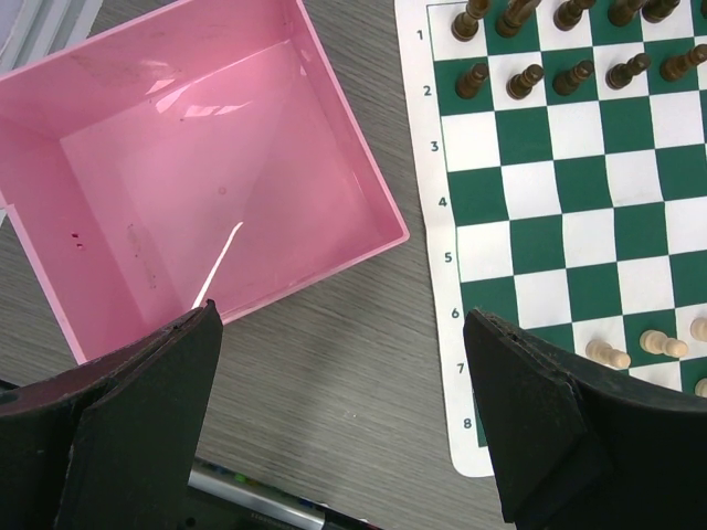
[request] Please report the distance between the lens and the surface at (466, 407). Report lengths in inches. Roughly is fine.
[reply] 11
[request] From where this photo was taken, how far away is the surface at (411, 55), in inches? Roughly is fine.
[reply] 11
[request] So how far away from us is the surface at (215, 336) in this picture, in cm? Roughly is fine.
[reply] 14
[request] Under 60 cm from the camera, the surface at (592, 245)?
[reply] yes
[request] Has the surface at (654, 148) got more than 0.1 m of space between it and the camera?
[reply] yes
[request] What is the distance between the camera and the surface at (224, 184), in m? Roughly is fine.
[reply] 0.27
